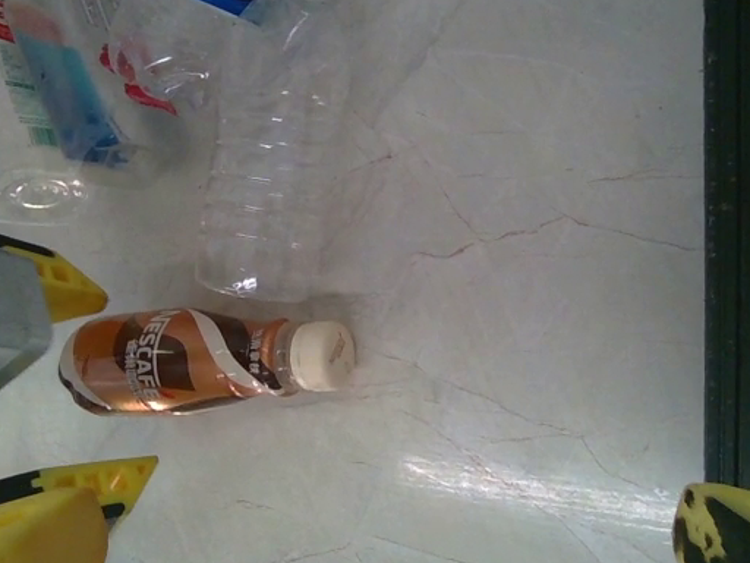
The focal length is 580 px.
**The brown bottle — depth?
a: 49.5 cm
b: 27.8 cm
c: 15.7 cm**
b

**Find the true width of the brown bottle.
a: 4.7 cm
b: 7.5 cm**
a

